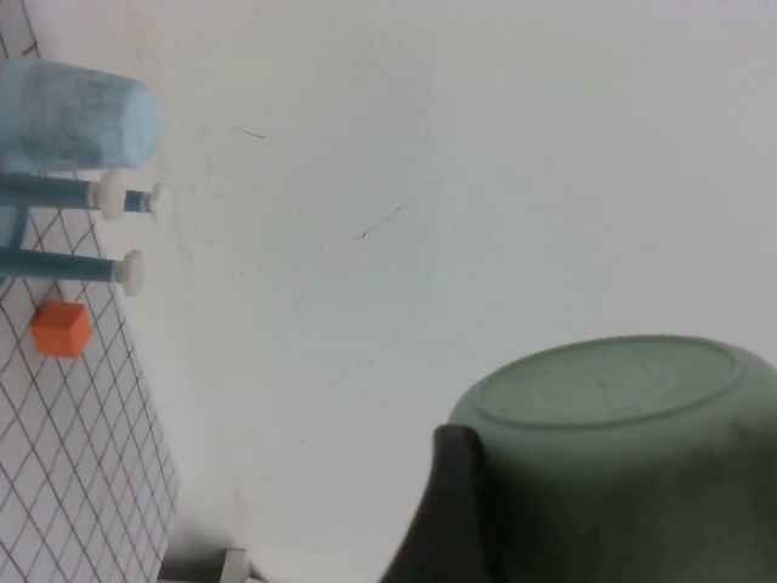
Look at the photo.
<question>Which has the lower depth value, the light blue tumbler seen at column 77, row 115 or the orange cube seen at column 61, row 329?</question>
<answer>the light blue tumbler</answer>
